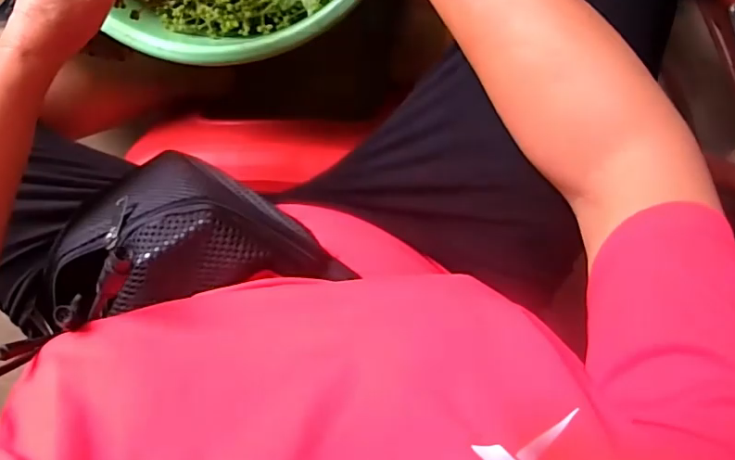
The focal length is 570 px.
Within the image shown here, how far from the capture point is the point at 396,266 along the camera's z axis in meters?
0.365

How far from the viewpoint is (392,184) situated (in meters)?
0.389

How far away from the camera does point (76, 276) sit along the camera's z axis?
0.315 meters

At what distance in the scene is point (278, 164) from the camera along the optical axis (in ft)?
1.705

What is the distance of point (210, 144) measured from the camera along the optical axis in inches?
21.96

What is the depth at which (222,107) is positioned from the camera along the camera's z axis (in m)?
0.670

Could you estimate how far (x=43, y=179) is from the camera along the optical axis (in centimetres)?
40.7

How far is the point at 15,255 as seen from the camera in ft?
1.263

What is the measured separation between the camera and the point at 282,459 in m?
0.198
